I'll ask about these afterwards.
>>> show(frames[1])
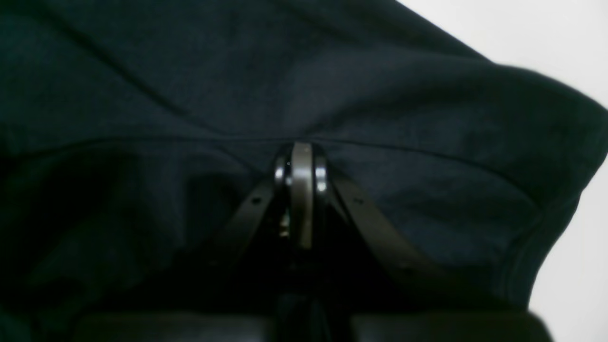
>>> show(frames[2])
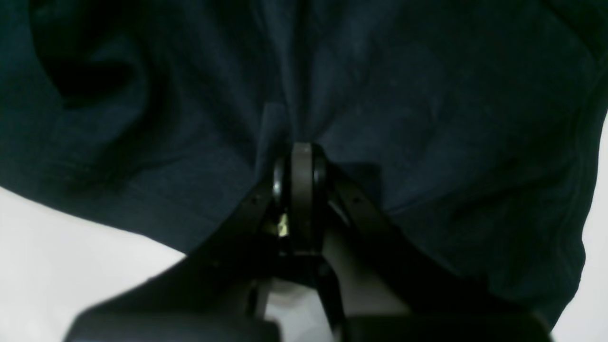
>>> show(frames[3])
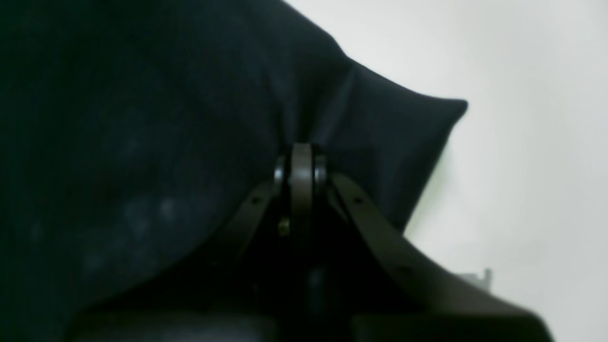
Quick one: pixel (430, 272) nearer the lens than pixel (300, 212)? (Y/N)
Y
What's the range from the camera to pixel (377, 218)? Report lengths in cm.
7.6
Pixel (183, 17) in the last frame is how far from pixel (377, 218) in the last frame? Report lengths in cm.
17.7
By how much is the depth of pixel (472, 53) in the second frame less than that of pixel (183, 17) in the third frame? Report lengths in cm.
2.5
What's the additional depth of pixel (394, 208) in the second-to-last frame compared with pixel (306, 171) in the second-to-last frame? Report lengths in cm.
5.3
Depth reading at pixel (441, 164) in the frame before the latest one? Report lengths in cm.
14.6
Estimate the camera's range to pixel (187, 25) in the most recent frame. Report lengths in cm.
16.7
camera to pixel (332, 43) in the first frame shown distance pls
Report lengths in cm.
14.6
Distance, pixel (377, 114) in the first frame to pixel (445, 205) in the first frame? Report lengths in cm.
6.3
